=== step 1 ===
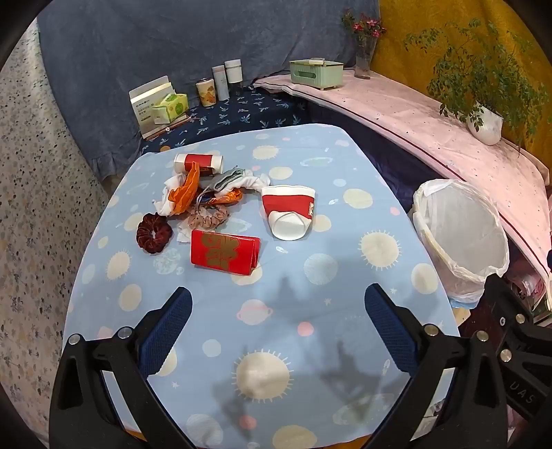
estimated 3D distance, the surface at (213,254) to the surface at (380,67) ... 54.5 in
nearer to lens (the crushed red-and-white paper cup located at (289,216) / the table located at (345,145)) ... the crushed red-and-white paper cup
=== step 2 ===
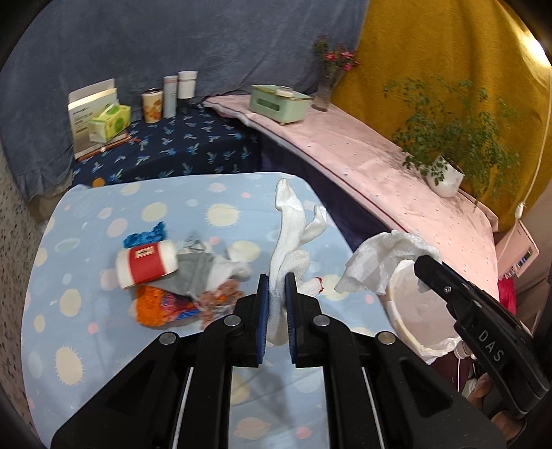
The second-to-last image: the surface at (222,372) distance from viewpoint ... 7.8 in
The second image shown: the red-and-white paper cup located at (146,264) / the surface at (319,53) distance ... 48.5 in
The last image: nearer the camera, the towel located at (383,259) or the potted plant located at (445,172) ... the towel
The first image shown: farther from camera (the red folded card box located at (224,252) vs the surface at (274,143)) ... the surface at (274,143)
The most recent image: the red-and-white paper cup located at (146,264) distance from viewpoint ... 9.2 in
